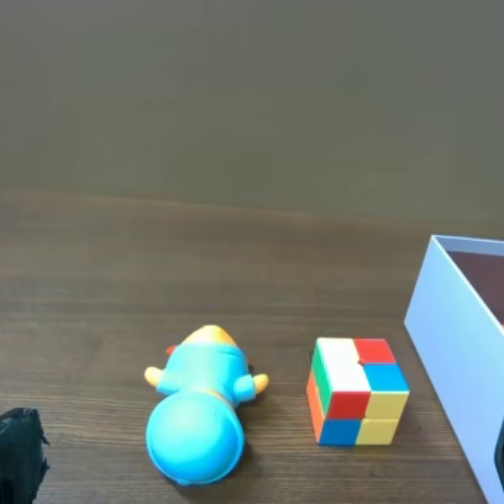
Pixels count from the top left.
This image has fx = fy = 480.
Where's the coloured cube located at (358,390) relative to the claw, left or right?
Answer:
Right.
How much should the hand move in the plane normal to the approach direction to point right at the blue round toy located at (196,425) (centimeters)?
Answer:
Left by 4.0 centimeters, then down by 11.4 centimeters.
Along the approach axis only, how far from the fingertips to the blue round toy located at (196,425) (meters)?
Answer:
Around 0.116 meters.
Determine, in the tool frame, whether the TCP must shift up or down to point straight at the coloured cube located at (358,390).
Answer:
Down.
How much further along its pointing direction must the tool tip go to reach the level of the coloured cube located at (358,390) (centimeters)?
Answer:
Around 14.8 centimeters.
